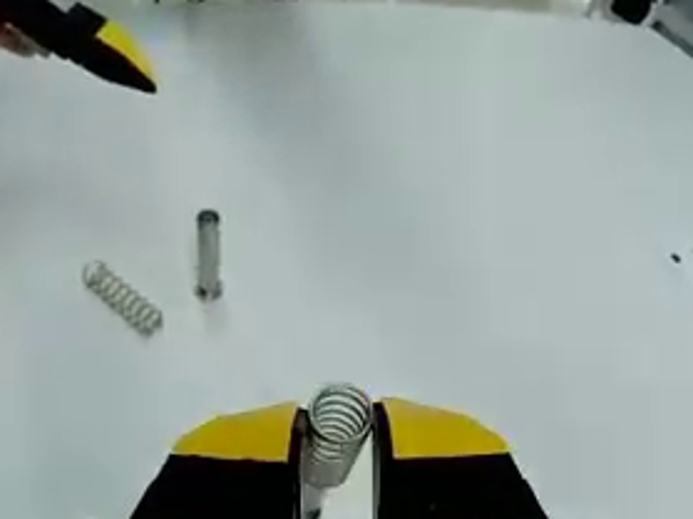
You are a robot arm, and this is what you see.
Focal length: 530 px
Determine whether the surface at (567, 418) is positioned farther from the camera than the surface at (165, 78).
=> no
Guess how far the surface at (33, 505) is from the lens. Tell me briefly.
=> 18.6 cm or so.
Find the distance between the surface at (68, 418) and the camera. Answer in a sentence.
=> Its depth is about 21.8 cm.
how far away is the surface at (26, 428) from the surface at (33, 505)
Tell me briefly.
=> Straight line: 4.0 cm.
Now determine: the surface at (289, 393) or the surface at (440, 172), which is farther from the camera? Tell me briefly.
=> The surface at (440, 172).
